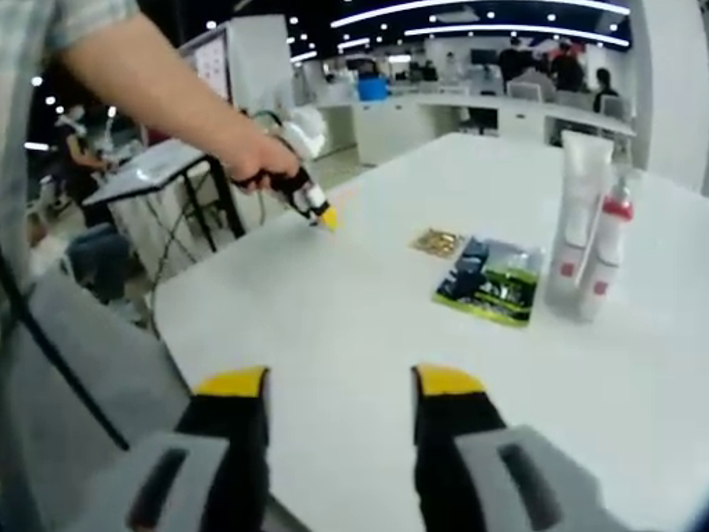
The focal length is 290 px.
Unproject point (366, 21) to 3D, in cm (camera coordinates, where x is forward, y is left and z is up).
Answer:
(411.2, -29.5, 467.0)

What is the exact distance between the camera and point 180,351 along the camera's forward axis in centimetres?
29.5

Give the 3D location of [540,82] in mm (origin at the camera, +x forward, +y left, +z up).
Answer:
(2349, -2224, 2057)

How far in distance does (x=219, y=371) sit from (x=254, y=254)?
23.4cm

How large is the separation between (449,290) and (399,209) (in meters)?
0.235

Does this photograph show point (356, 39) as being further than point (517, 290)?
Yes

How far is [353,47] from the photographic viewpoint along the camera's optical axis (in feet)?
14.581

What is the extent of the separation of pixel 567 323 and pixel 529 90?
3.302 m

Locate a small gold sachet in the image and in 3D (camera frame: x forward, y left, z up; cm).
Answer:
(439,243), at (41.7, -12.6, 3.2)

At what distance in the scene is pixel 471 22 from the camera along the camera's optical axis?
12.224ft

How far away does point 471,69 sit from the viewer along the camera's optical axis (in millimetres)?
4184

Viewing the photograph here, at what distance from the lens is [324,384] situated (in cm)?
25.3

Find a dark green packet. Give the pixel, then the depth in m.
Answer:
(493, 281), 0.326 m

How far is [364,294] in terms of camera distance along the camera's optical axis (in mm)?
350

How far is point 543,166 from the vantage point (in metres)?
0.645

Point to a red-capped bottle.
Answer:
(607,263)

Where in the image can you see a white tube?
(579, 232)

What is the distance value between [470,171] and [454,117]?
273.3cm

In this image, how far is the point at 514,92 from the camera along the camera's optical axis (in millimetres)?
2458

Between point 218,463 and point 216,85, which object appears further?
point 216,85

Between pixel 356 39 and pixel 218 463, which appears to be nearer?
pixel 218 463
